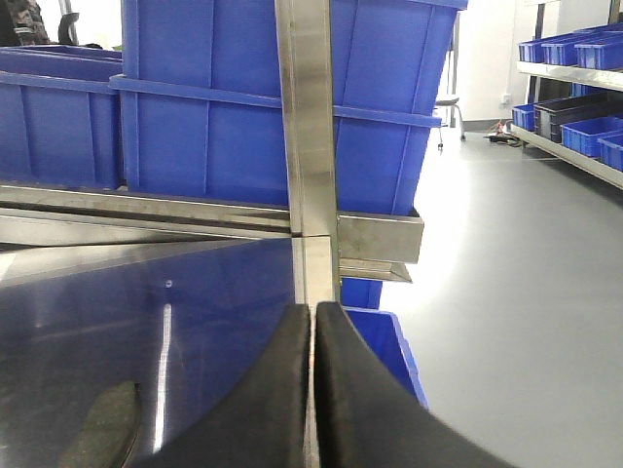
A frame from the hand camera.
Guess how far the spot at pixel x=569, y=272 is from the lens. (Unit: metres)
Answer:
I'd say 2.33 m.
Is the separation between the spot at pixel x=576, y=372 and the camera under 1.2 m? True or false?
Answer:
False
I need to know which of the spot at pixel x=494, y=245 and the spot at pixel x=148, y=252 is farther from the camera.
Answer:
The spot at pixel x=494, y=245 sits farther back.
